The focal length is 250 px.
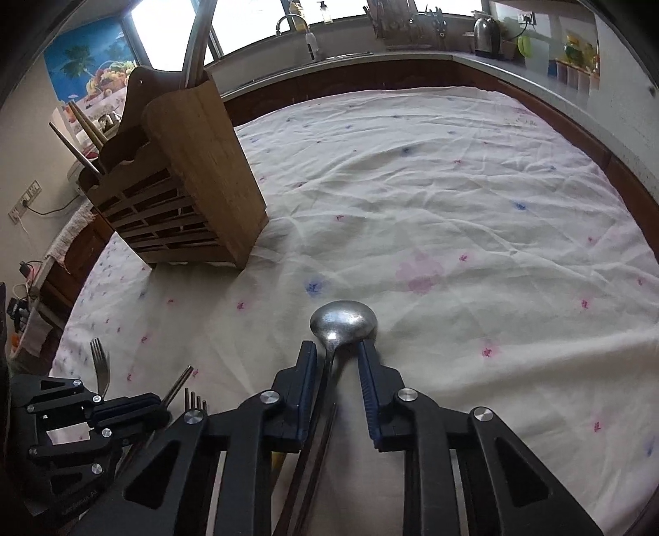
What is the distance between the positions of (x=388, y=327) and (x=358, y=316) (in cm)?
1.7

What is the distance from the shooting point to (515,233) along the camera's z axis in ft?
0.466

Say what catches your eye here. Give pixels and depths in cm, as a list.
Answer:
- polished steel spoon [342, 322]: 12.9 cm

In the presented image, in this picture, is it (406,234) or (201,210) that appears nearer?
(201,210)

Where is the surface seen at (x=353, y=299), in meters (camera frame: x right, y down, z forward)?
(0.011, 0.010, 0.145)

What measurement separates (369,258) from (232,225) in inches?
3.89

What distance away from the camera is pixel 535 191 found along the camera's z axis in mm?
160

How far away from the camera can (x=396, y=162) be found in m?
0.220

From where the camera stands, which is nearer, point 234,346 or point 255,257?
point 234,346

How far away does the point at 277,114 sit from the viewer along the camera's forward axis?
39.6 cm

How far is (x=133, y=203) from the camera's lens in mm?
140

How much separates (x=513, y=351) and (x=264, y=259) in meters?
0.171

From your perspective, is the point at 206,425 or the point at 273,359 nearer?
the point at 206,425

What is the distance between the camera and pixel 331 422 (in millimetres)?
107

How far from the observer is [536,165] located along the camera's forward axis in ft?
0.588

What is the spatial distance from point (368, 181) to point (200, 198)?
14.1cm

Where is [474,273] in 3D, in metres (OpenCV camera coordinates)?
(0.083, -0.005, 0.135)

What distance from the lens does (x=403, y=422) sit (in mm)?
70
